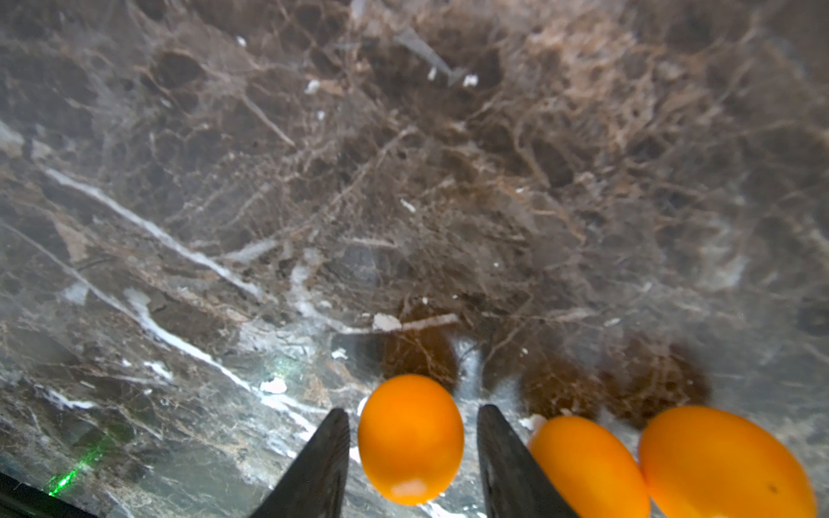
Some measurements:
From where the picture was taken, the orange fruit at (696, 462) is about 7.3 cm away.
